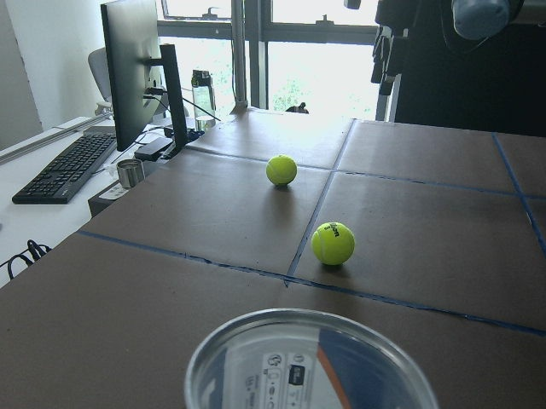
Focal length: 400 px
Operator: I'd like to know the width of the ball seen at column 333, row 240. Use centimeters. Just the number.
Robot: 6.5
